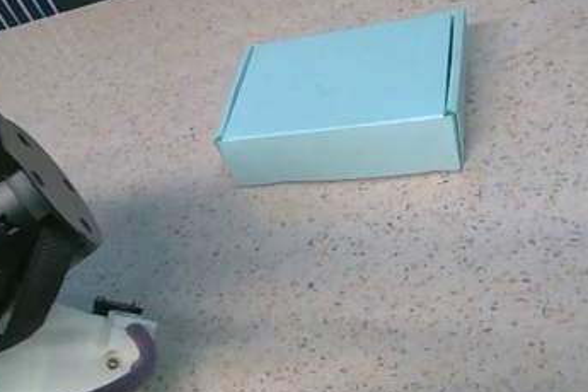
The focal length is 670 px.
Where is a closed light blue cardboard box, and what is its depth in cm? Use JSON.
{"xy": [345, 98], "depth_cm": 41.7}
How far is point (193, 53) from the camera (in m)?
0.603
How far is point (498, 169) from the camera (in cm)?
38.7
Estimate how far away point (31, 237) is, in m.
0.216
